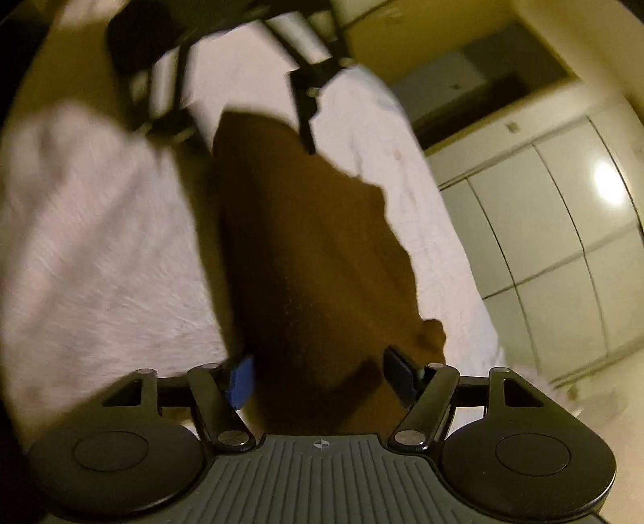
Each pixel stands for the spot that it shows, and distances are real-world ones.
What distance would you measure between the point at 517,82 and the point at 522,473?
2.832m

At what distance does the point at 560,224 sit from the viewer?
1408 millimetres

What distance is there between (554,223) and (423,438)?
1.990m

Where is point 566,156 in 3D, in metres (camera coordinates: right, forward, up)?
(1.503, 1.301, 0.775)

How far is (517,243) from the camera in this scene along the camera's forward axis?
158.6 centimetres

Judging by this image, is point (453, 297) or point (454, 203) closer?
point (453, 297)

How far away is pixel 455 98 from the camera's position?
2.058m

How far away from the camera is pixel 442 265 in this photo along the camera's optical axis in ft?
1.833

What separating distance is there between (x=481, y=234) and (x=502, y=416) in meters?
1.927

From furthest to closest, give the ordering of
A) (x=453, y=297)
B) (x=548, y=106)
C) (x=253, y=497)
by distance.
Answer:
(x=548, y=106)
(x=453, y=297)
(x=253, y=497)

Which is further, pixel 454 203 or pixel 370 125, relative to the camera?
pixel 454 203

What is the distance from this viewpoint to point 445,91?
2079 millimetres

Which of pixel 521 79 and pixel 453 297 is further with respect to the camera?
pixel 521 79

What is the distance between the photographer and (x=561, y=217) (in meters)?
1.397

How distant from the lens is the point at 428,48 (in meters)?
1.530

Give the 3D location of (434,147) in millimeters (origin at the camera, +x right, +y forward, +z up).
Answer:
(712, 1744, 873)

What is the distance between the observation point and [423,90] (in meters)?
2.168

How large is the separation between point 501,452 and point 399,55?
228.2 cm

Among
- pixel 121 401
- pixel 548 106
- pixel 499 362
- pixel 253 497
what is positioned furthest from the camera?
pixel 548 106

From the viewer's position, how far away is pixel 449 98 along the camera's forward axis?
208.1 cm

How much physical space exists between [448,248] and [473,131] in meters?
1.387

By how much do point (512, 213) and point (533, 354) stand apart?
36.04 inches

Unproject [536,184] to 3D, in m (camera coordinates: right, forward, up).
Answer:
(1.311, 1.455, 0.597)
